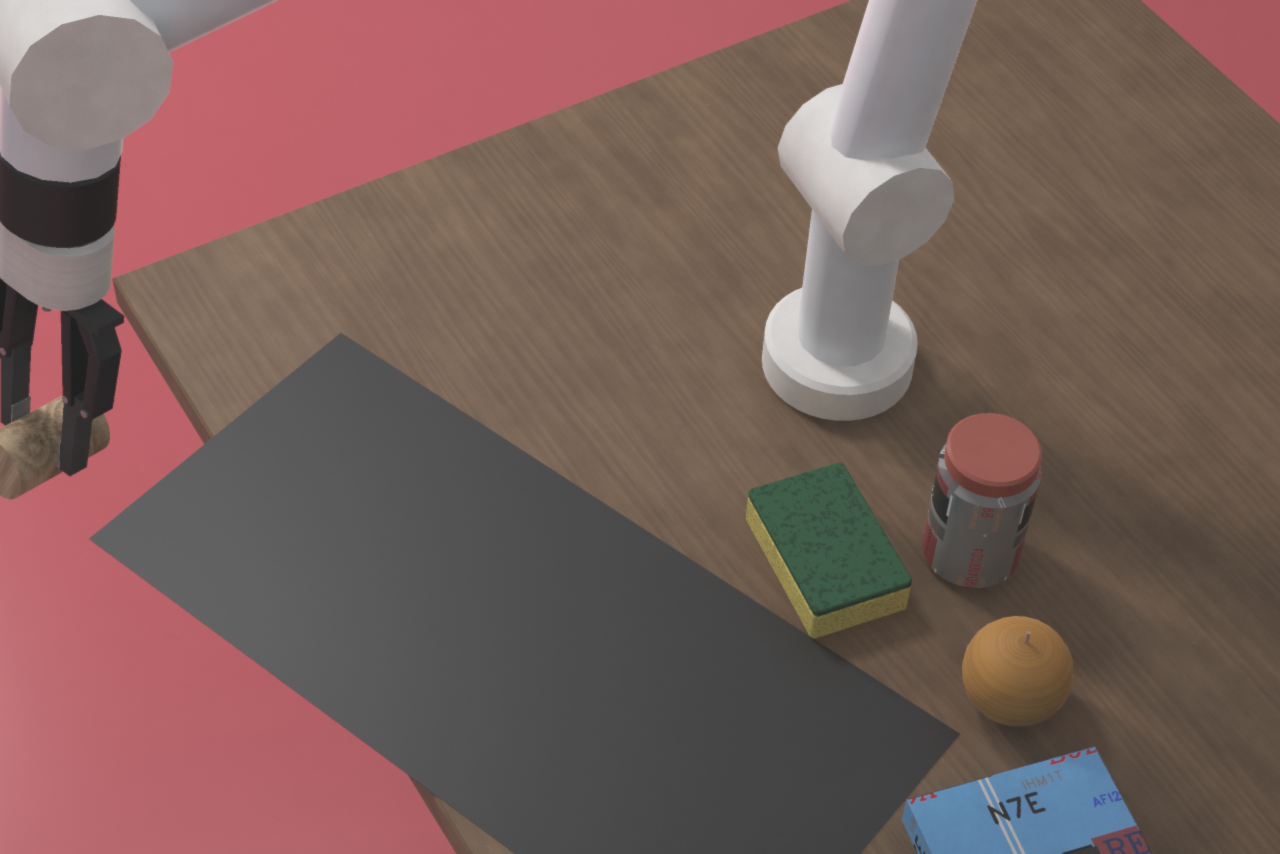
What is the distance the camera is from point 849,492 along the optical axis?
147.6 centimetres

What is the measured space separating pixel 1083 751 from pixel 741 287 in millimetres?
447

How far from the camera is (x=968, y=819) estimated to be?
132.8 cm

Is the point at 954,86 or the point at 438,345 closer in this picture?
the point at 438,345

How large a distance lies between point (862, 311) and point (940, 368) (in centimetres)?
11.6

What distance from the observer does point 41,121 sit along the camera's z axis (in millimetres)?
1092

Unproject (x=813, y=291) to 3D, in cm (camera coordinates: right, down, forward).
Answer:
(11.5, -9.0, 150.6)

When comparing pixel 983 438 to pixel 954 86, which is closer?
pixel 983 438

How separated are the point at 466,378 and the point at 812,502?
0.874 feet

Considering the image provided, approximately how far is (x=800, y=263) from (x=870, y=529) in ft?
0.891

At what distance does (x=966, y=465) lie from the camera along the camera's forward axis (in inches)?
54.81

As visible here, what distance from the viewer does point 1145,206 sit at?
5.587 feet

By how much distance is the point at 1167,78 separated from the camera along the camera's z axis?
1.798 metres

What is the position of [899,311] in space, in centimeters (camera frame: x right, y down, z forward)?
(18.1, -8.0, 157.7)

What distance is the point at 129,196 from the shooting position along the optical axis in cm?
264.3

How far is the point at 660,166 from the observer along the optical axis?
1.714 m

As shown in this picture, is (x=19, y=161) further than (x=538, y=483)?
No
